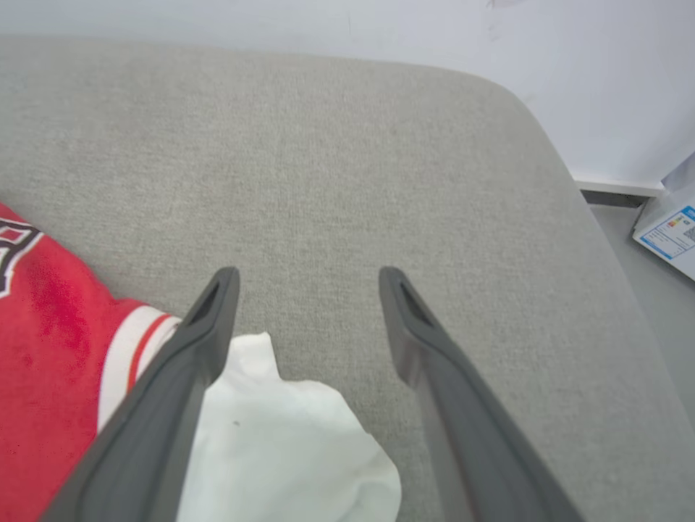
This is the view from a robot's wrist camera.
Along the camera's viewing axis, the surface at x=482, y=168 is 12.0 in out.
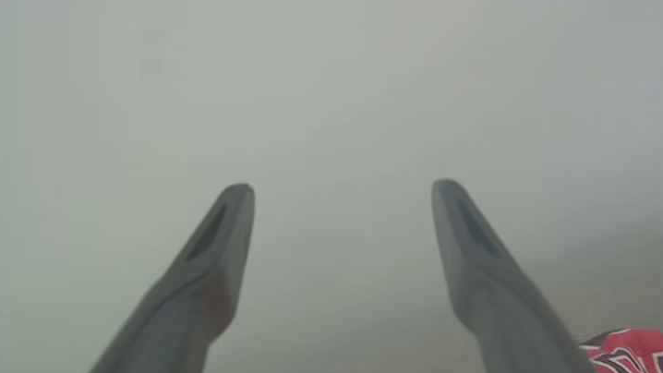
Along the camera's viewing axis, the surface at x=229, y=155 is 18.3 in out.
